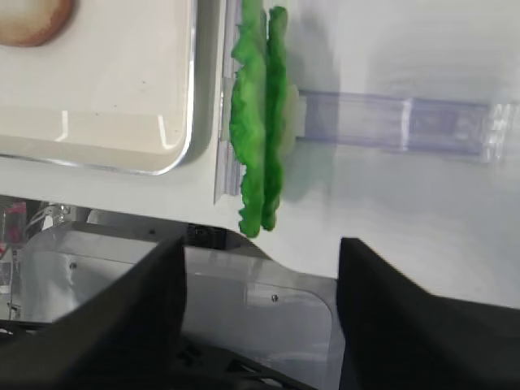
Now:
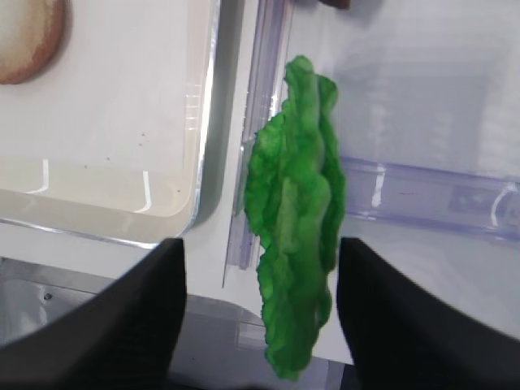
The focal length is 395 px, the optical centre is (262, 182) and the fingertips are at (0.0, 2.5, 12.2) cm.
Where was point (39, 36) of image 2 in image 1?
[55, 0]
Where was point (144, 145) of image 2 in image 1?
[144, 91]
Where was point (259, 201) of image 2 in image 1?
[241, 130]
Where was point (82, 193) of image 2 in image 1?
[96, 138]
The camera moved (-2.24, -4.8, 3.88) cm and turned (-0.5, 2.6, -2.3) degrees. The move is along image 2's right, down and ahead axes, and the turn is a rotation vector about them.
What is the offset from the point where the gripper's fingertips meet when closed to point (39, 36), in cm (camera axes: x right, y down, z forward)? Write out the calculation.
Match in image 1: (55, 0)
Lens distortion: small
Corrected for the turn = (55, 0) rotated by (0.5, -2.6, 2.3) degrees = (38, -18)
Parallax in y = -18 - 36 = -54 px
Pixels from centre = -18 - 182 = -200 px
Depth = (focal length × move down - pixels from centre × move ahead) / parallax = (395 × (-4.8) - (-200) × 3.88) / (-54) = (-1896 - (-776)) / (-54) = -1120 / (-54) = 20.7 cm
Right of the camera ≈ -11.5 cm
Down from the camera ≈ -7.5 cm
From the fingertips = (right, down, depth) - fingertips = (-11.5, -7.5, 20.7) - (0.0, 2.5, 12.2) = (-11.5, -10.0, 8.5) cm
Would the fingertips close on that exact spot? no
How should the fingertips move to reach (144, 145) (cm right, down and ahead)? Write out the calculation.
Match in image 1: (144, 91)
Lens distortion: small
Corrected for the turn = (144, 91) rotated by (0.5, -2.6, 2.3) degrees = (128, 81)
Parallax in y = 81 - 145 = -64 px
Pixels from centre = 81 - 182 = -101 px
Depth = (focal length × move down - pixels from centre × move ahead) / parallax = (395 × (-4.8) - (-101) × 3.88) / (-64) = (-1896 - (-391.88)) / (-64) = -1504.12 / (-64) = 23.5 cm
Right of the camera = (x - centre x) × depth / focal length = (144 - 262) × 23.5 / 395 = -7.0 cm
Down from the camera = (y - centre y) × depth / focal length = (145 - 182) × 23.5 / 395 = -2.2 cm
From the fingertips = (right, down, depth) - fingertips = (-7.0, -2.2, 23.5) - (0.0, 2.5, 12.2) = (-7.0, -4.7, 11.3) cm
Would the fingertips close on that exact spot? no
